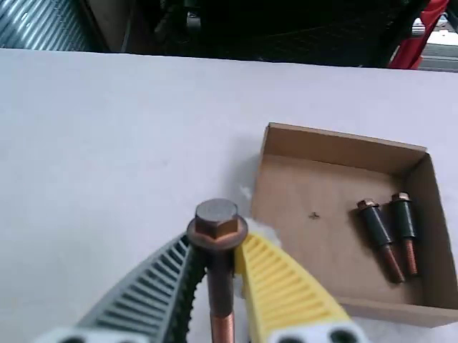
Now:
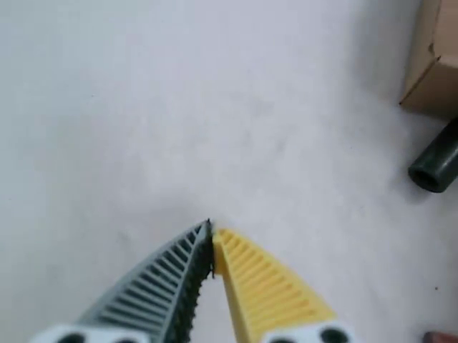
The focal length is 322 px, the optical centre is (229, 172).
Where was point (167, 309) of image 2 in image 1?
on the gripper
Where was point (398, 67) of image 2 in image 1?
hidden
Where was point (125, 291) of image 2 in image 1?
on the gripper
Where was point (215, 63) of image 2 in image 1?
[113, 267]
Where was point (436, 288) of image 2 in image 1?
out of view
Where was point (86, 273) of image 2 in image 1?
out of view
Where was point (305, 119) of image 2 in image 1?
hidden
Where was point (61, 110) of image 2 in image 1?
out of view
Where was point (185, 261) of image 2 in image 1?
on the gripper
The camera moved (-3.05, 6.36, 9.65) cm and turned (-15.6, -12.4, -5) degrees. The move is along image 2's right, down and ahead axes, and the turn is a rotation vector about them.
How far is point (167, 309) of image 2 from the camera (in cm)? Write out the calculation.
Same point in image 1: it moves with the camera, so can't triangulate
Depth ≈ 8.6 cm
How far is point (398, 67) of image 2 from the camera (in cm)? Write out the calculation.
Same point in image 1: hidden, so can't triangulate
Depth ≈ 19.0 cm
